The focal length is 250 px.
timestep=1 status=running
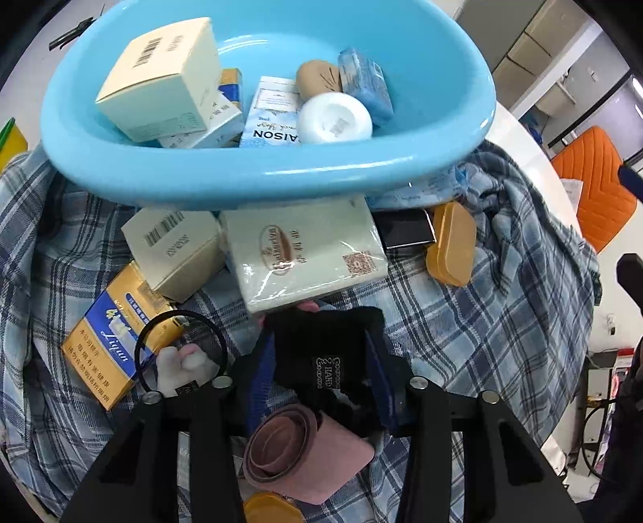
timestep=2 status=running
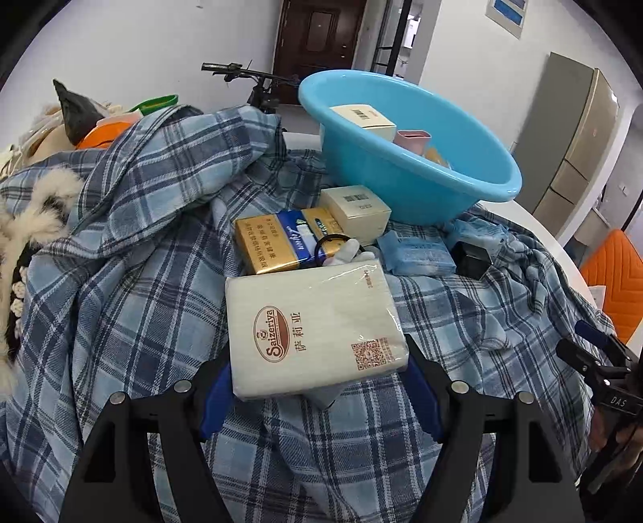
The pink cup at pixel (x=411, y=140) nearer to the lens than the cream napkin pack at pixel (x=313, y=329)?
no
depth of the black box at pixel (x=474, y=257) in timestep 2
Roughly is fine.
23 cm
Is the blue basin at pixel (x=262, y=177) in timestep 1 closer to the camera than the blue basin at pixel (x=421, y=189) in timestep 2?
yes
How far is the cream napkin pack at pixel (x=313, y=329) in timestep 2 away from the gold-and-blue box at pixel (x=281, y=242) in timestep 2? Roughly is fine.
10 cm
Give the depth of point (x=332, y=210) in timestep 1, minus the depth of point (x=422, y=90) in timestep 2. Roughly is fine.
-19 cm
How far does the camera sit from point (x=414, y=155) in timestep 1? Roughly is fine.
7 cm
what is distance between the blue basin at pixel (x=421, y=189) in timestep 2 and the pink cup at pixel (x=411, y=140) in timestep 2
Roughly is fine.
8 cm
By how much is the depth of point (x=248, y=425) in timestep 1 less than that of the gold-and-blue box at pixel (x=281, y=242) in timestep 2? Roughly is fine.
12 cm
